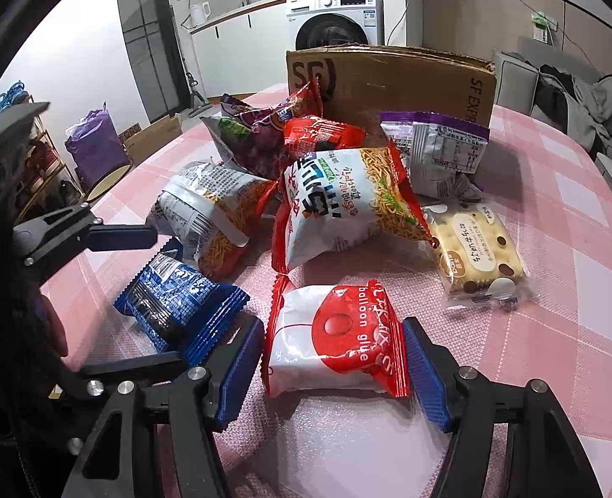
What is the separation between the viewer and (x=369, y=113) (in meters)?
0.263

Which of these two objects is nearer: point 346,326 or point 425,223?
point 346,326

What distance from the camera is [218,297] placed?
160 millimetres

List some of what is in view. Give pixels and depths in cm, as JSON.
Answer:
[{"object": "biscuit pack", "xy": [476, 253], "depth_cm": 16.3}, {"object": "purple-edged packet", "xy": [438, 151], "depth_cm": 18.1}]

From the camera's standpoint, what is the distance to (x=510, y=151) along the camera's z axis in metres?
0.293

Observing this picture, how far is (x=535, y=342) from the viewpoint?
12.3cm

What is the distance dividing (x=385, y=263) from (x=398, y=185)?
0.060 meters

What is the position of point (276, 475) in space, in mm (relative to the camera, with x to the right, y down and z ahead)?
(-20, 125, 105)

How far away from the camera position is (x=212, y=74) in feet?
8.071

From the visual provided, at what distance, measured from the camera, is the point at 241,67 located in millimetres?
2226

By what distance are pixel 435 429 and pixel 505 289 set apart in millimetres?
107

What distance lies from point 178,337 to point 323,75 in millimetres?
299

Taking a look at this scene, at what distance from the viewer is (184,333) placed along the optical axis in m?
0.143

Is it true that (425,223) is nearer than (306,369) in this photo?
No

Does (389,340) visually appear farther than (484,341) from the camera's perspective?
No

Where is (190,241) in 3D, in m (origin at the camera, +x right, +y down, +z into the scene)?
(-0.091, -0.007, 0.191)

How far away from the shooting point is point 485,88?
0.162 meters
